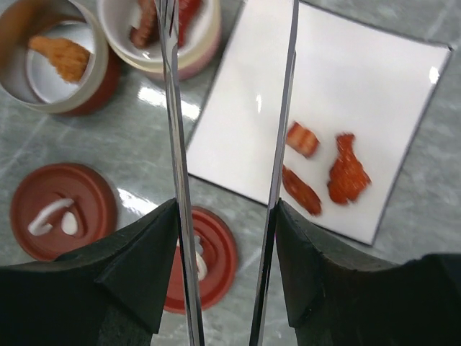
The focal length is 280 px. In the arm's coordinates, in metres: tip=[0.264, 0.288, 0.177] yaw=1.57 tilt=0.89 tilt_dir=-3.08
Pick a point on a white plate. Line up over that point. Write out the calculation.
White plate: at (365, 81)
Going straight down, the gripper lands at: (243, 190)
Offset right in the image ~ 0.128 m
Offset up in the image ~ 0.114 m
Image right, in the arm's axes = (cos(yaw), sin(yaw)) = (cos(1.57), sin(1.57)) = (0.001, 1.000)
Image up, in the arm's axes = (-sin(yaw), cos(yaw)) = (-1.000, 0.001)
Move = offset right * image right + offset up * image up = 0.128 * (0.001, 1.000) + 0.114 * (-1.000, 0.001) = (-0.114, 0.128) m
Target = tip + move = (0.264, 0.288) + (-0.114, 0.128) = (0.150, 0.416) m
Distance to move = sqrt((-0.114)**2 + 0.128**2) = 0.171 m
Already lined up (within 0.02 m)? 0.171 >= 0.02, so no
